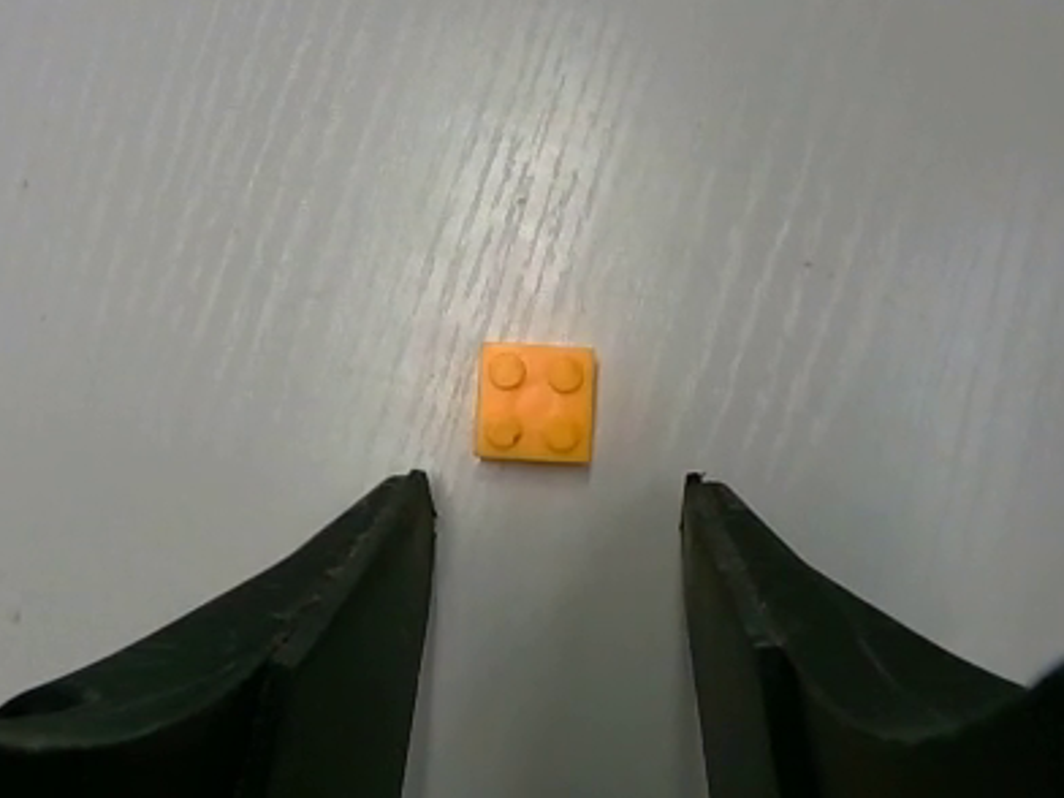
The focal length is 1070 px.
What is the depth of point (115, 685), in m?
0.079
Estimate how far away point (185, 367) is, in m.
0.153
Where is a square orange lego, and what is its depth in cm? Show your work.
Location: (533, 389)
Opposite edges: (479, 400), (593, 406)
Apparent size = √((593 - 479)² + (406 - 400)²) = 114 px
Actual size ≈ 1.6 cm
Distance from the camera = focal length × actual size / apparent size = 1070 × 1.6 / 114 = 15.0 cm
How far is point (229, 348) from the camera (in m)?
0.153
